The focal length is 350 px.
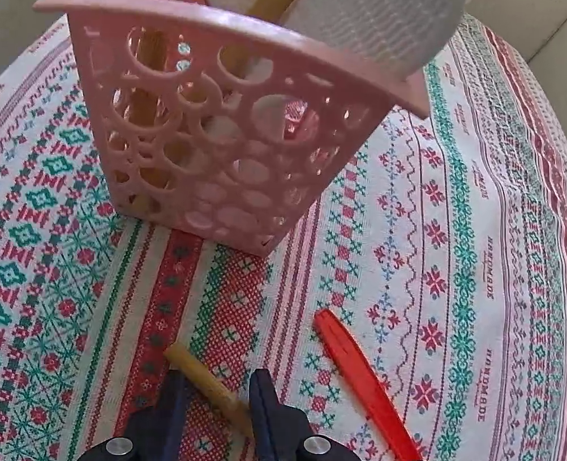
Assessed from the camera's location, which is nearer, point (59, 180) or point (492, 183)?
point (59, 180)

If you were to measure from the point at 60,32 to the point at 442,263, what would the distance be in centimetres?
28.3

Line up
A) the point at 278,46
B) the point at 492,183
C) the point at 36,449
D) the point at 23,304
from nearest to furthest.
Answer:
1. the point at 278,46
2. the point at 36,449
3. the point at 23,304
4. the point at 492,183

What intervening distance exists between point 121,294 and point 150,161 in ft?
0.185

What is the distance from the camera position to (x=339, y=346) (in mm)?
141

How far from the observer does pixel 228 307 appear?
5.31 inches

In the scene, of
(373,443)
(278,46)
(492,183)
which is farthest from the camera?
(492,183)

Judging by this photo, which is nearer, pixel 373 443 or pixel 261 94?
pixel 261 94

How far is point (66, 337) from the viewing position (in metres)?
0.109

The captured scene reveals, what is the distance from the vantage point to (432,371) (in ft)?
0.506

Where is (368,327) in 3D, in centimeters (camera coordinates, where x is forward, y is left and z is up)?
(15.2, -4.0, -4.2)

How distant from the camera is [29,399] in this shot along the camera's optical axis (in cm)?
9.4

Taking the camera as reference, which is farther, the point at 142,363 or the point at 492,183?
the point at 492,183

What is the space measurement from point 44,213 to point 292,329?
118 mm

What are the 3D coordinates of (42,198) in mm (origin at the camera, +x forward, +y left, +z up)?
(127, 104, 18)

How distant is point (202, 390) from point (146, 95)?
0.335ft

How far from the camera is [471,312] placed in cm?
17.8

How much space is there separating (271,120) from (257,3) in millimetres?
40

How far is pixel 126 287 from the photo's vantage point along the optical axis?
125mm

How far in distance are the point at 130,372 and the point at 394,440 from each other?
120 millimetres

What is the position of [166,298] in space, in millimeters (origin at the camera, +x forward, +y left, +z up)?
(128, 45, -26)

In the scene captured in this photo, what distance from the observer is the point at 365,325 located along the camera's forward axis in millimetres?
151

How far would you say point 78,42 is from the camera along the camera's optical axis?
58mm
